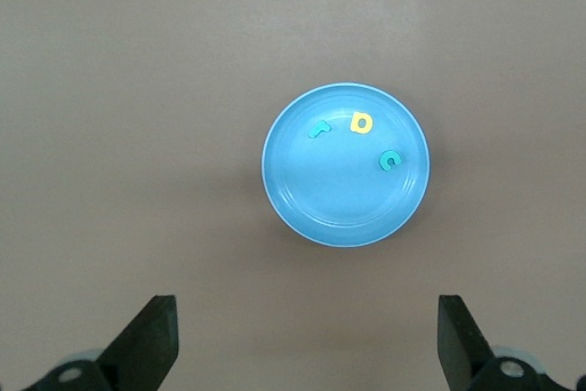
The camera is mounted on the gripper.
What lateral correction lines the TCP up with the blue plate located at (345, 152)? 20 mm to the right
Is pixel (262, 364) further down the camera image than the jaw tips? yes
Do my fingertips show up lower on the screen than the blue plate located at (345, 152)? yes
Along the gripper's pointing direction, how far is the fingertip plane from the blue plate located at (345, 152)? 377 mm
